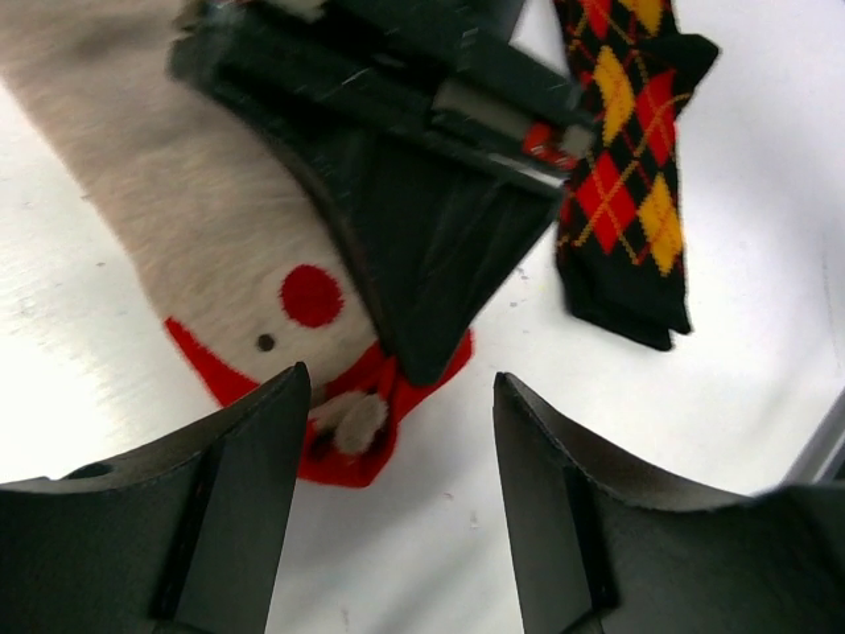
1. If a person has spotted the black-orange argyle sock at column 622, row 159, is looking rightward in the picture the right advice for finding the beige red-toed sock at column 159, row 225?
no
2. Which side of the gripper, from the camera's view, would a correct description put the black-orange argyle sock at column 622, row 159 on, right or left?
right
3. Would a camera move just long enough to touch the beige red-toed sock at column 159, row 225 be too short to touch the black-orange argyle sock at column 622, row 159?
yes
4. If the two objects were slid sideways until they lined up along the camera's line of sight, which would be blocked from view, the black-orange argyle sock at column 622, row 159 or the beige red-toed sock at column 159, row 225?
the black-orange argyle sock
